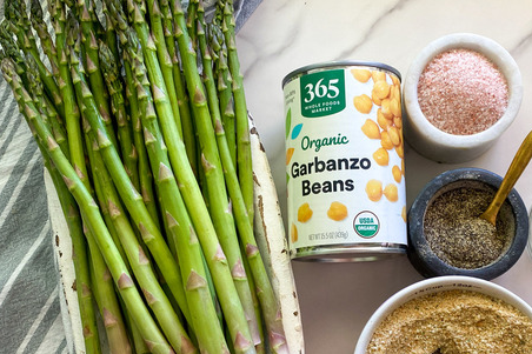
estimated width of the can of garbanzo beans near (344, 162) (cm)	6.4
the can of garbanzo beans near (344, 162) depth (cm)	48.1
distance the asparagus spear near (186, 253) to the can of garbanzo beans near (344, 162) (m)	0.101
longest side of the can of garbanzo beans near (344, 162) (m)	0.111
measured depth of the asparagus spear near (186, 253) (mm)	463
